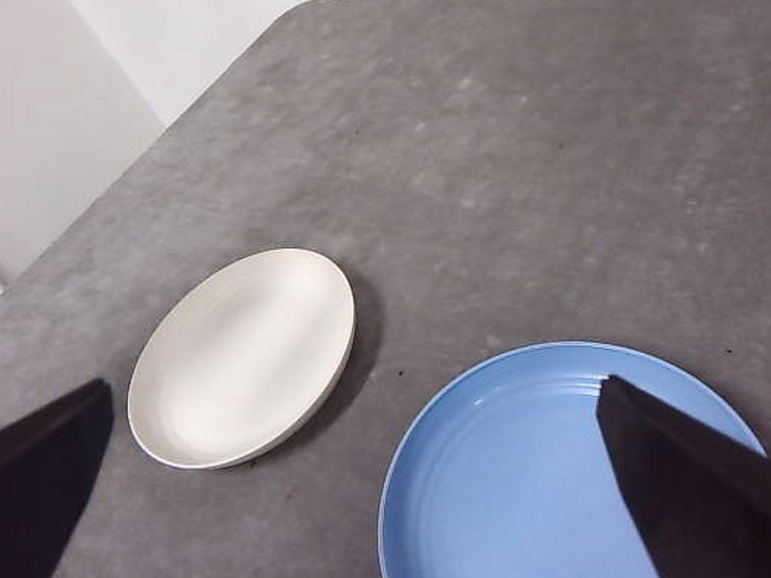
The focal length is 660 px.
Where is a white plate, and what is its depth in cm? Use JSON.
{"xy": [243, 356], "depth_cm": 54.1}
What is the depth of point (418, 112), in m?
0.683
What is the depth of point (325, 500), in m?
0.423
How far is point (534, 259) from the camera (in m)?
0.486
